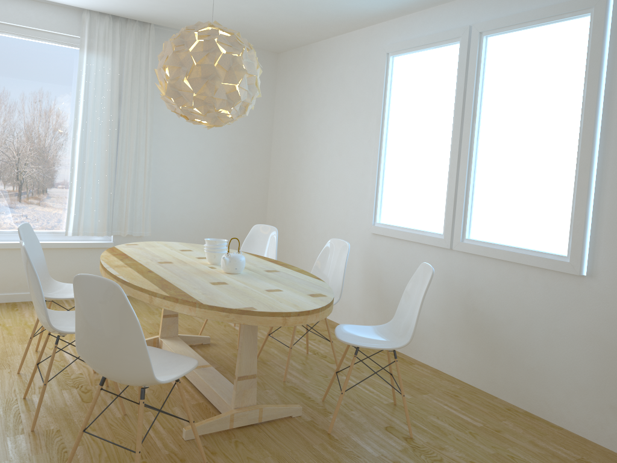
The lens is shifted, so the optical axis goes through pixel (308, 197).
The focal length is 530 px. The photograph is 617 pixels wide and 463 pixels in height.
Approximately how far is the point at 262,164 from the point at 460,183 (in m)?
2.85

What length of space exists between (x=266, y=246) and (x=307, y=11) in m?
1.98

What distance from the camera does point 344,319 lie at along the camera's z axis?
485 centimetres

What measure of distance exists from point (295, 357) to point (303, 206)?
6.28 feet

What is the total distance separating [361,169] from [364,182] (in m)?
0.13

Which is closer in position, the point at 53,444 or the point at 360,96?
the point at 53,444

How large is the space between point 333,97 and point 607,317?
3098 mm

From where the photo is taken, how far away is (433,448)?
2.73m

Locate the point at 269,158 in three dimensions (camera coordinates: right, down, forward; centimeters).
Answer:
(-45, -45, 613)

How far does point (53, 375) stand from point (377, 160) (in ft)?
9.31

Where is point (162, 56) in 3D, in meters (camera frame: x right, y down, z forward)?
(-0.86, -0.83, 3.13)

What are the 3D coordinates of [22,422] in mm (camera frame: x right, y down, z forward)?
(-1435, 1126, 2676)

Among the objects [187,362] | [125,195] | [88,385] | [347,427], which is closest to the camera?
[187,362]

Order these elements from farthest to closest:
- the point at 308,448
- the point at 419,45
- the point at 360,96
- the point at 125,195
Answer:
the point at 125,195
the point at 360,96
the point at 419,45
the point at 308,448

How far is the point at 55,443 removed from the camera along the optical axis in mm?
2503

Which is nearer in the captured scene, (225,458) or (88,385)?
(225,458)

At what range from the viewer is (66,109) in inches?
198

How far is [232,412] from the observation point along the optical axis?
2.76m

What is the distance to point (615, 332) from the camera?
2.87 metres

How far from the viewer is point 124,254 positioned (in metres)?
3.54

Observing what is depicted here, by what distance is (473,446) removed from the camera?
2.79 m

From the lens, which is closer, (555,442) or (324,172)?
(555,442)

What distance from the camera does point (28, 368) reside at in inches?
132
